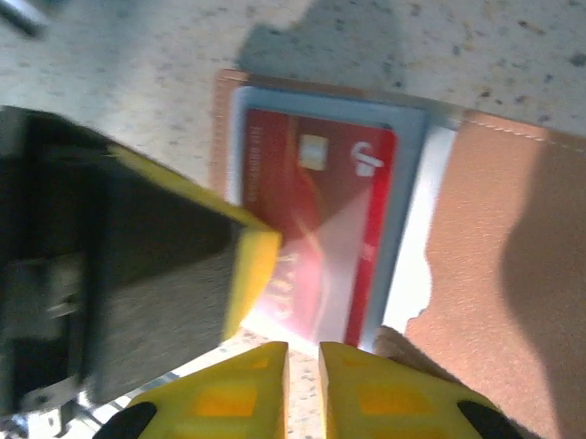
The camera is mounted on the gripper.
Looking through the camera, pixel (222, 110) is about 15.7 cm away.
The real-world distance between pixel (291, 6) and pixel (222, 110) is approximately 4.7 cm.
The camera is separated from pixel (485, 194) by 11.8 cm.
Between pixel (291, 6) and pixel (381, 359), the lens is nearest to pixel (381, 359).
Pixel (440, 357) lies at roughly 14.0 cm from the camera.
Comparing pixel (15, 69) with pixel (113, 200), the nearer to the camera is pixel (113, 200).
